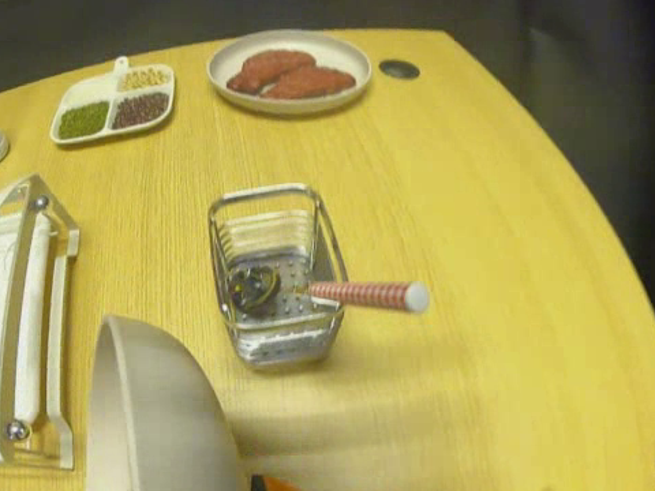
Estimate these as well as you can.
<question>distance from camera to the basket seen at [276, 272]? Reply in plain English.</question>
<answer>It's 34.6 cm away.</answer>
<question>Is the spoon seen at [358, 293] nearer the camera than the tabletop seen at [515, 374], or is it the reverse? Reply in plain English.</question>
<answer>It's the spoon.</answer>
<question>Work out how far the point at [199, 134] is from the camera's viewpoint. Reply in plain English.</question>
<answer>Around 47.9 cm.</answer>
<question>Is the point at [332, 101] at a shallower depth than the point at [365, 41]?</question>
<answer>yes</answer>
<question>Checking: how far is the spoon seen at [358, 293] from the tabletop seen at [515, 374]? Reply in plain English.</question>
<answer>Approximately 18.7 cm.</answer>
